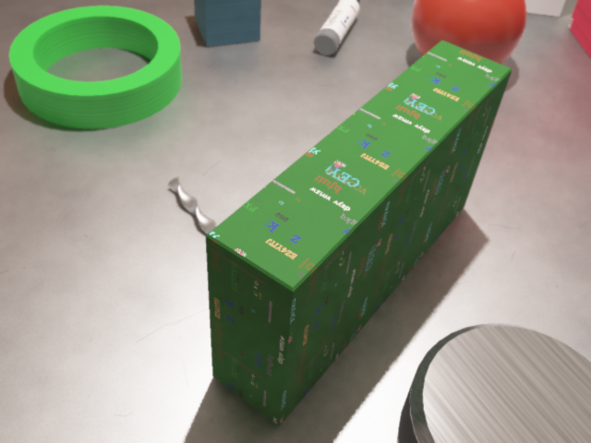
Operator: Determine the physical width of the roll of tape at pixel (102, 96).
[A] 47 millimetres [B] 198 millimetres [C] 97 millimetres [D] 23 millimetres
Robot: [C]
